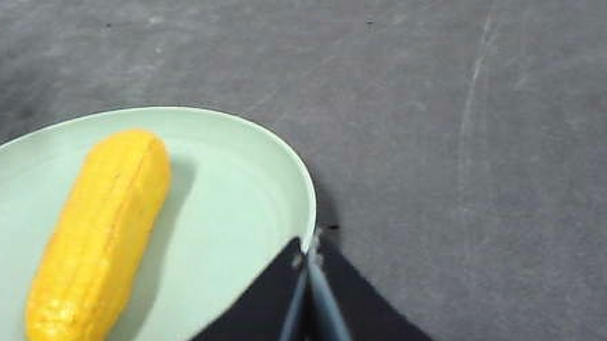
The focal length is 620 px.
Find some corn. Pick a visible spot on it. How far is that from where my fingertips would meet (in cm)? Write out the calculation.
Where the fingertips would meet: pixel (308, 251), depth: about 13.4 cm
Corn: pixel (81, 289), depth: about 24.2 cm
Forward = object depth - fingertip depth = 24.2 - 13.4 = 10.8 cm
Right of the fingertips: about -8.8 cm
Down from the fingertips: about 3.5 cm
Total distance = sqrt(forward^2 + right^2 + down^2) = sqrt(10.8^2 + (-8.8)^2 + 3.5^2) = 14.4 cm
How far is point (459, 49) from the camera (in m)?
0.463
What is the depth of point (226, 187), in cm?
33.6
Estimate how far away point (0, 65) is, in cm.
49.1
